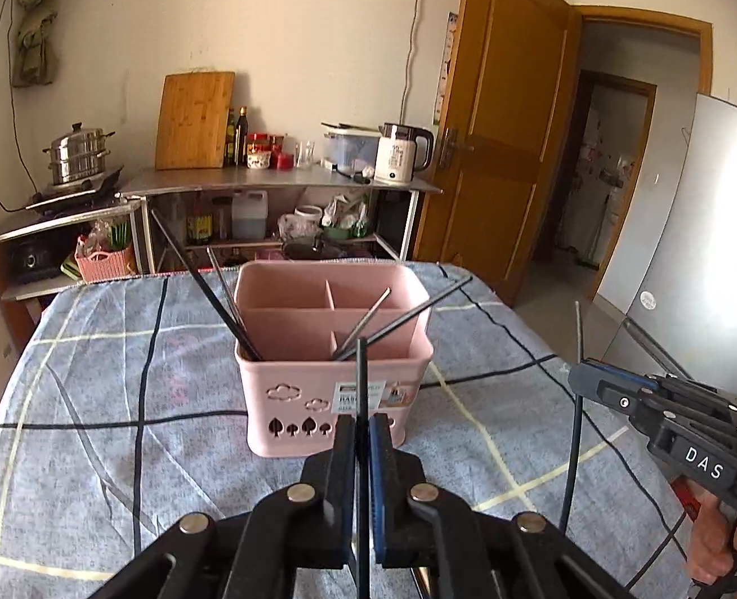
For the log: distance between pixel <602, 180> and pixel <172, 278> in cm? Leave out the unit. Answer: 409.1
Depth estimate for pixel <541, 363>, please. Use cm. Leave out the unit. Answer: 44.3
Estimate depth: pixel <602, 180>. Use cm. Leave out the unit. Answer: 304.8
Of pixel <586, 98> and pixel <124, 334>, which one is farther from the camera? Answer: pixel <586, 98>
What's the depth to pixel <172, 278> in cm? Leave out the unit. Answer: 49.0
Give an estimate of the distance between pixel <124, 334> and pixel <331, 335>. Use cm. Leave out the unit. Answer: 30.2
